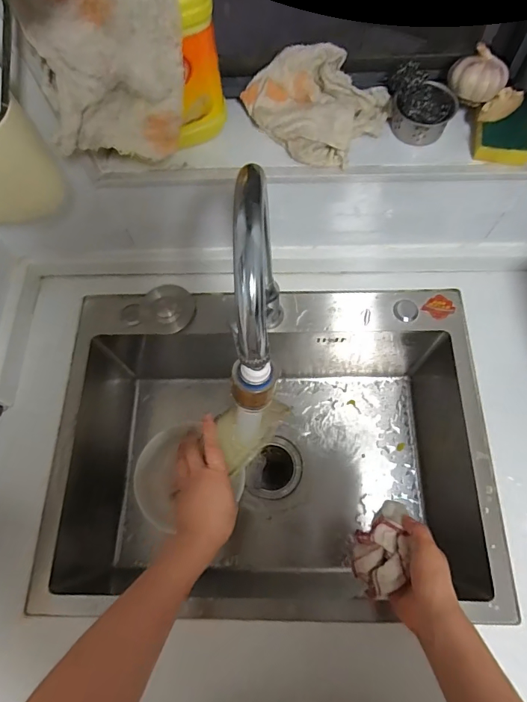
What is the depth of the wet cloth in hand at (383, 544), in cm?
48.7
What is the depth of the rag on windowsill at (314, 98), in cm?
50.3
